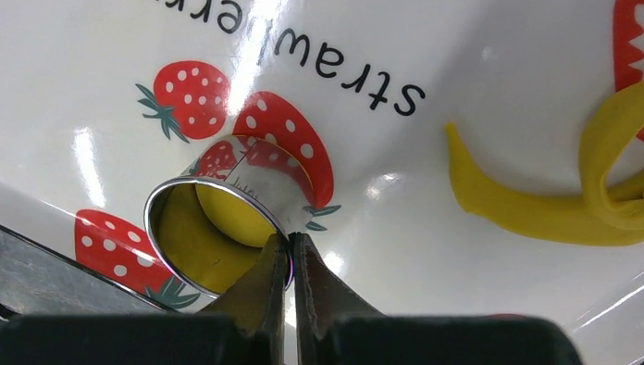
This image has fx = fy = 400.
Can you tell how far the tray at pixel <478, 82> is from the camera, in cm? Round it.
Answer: Close to 13 cm.
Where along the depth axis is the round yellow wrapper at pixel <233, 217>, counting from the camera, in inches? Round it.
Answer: 7 in from the camera.
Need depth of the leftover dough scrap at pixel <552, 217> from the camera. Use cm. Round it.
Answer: It's 14 cm away.
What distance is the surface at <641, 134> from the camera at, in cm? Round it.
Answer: Around 13 cm.
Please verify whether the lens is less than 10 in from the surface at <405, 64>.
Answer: Yes
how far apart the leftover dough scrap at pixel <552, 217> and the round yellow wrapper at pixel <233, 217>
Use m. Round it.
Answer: Somewhere around 0.12 m.
